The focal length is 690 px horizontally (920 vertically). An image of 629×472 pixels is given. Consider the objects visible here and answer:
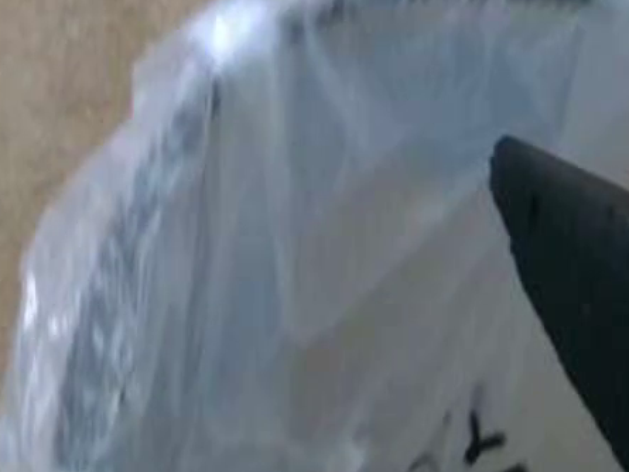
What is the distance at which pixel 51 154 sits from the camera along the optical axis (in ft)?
1.47

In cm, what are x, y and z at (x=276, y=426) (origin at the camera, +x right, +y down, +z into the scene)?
(-1.7, 5.9, 29.8)

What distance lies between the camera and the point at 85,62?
488 millimetres

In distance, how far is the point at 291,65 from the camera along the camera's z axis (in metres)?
0.17

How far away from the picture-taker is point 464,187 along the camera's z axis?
22.8 centimetres

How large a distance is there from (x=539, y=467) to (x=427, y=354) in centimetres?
4.7

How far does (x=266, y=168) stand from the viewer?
7.37 inches

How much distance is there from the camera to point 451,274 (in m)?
0.25

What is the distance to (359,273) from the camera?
24.9 cm

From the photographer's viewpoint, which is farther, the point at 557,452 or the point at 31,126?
the point at 31,126

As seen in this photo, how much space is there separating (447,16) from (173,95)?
0.279ft

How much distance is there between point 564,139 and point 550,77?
0.01 m

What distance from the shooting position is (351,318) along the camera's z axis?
0.867 ft

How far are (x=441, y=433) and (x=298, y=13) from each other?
167 millimetres

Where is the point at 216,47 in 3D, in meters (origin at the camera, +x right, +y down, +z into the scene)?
(-0.022, -0.032, 0.156)

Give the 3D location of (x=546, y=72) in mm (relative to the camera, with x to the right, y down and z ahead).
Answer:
(63, -34, 206)

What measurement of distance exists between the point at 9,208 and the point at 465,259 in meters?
0.30

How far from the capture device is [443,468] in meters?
0.30
